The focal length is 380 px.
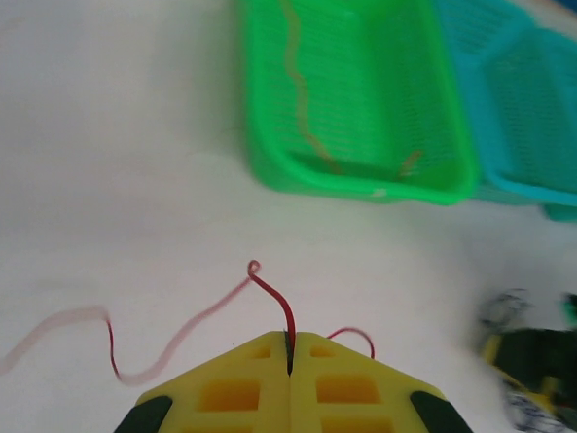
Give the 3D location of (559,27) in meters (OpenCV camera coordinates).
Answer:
(0.495, -0.345, 0.690)

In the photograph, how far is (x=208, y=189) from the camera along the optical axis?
0.365 meters

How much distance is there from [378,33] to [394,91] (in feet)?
0.333

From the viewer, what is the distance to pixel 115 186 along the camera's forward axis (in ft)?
1.066

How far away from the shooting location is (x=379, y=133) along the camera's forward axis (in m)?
0.498

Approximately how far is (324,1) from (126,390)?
20.81 inches

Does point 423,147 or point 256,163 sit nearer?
point 256,163

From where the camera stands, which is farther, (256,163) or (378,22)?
(378,22)

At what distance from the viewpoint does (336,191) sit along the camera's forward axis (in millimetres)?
318

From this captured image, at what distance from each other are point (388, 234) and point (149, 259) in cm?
27.1

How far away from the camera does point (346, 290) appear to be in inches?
15.76

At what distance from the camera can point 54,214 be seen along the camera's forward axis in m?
0.296

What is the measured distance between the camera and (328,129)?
0.458 m

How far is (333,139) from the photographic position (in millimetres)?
457

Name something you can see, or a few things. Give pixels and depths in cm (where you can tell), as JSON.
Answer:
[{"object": "green basket", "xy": [363, 187], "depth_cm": 32.5}, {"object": "thin red cable", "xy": [275, 294]}]

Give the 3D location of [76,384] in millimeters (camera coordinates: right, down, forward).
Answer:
(-149, 118, 267)

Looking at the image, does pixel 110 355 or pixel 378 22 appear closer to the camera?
pixel 110 355
